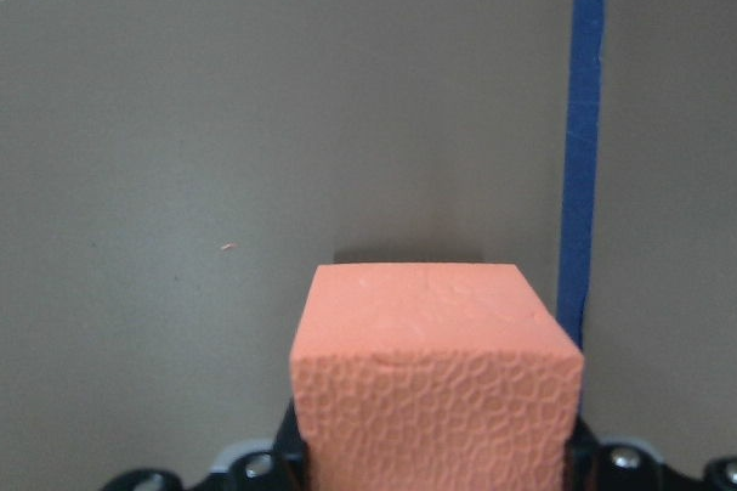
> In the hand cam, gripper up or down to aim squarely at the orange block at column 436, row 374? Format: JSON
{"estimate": "up"}
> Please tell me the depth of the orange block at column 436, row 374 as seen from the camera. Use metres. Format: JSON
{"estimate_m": 0.12}
